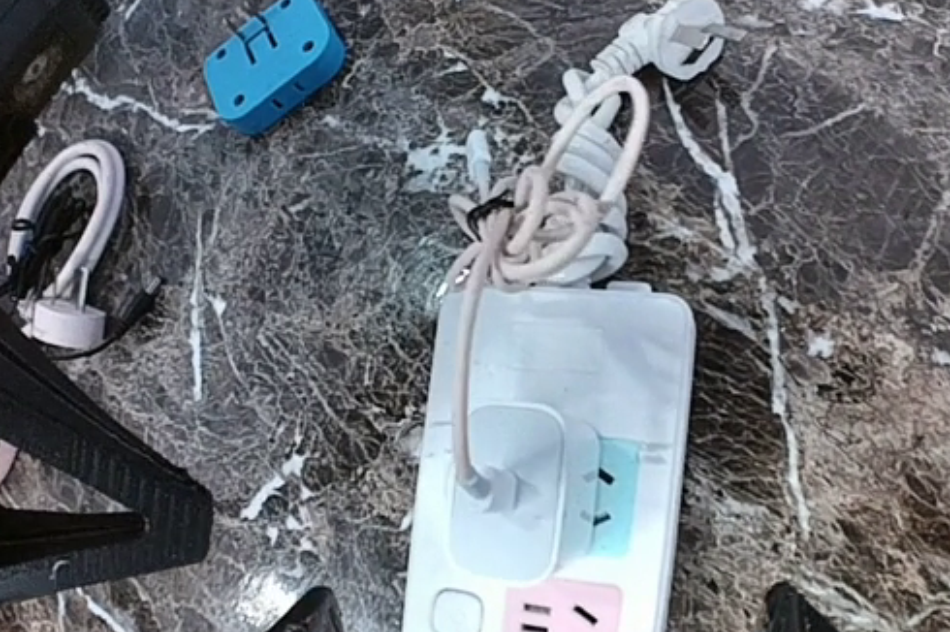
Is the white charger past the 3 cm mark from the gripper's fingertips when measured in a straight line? Yes.
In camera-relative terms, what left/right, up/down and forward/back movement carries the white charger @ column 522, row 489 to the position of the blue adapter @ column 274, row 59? 11.7 cm to the left, 14.8 cm up, 12.7 cm forward.
